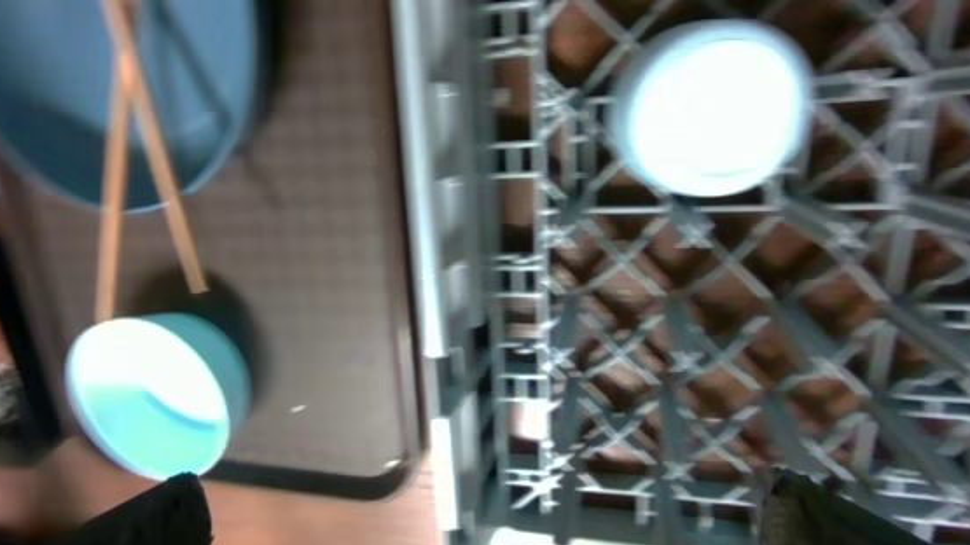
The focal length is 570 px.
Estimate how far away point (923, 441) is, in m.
0.28
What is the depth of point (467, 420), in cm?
29.0
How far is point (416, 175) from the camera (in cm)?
23.0
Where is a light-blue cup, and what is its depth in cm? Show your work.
Position in the image: (156, 369)
Endpoints: (72, 406), (249, 386)
Span in the image = sqrt((249 - 72)**2 + (406 - 386)**2) = 178 px
Actual span ~ 12.5 cm
Distance from the camera = focal length * actual span / span in the image = 570 * 12.5 / 178 = 40.0 cm
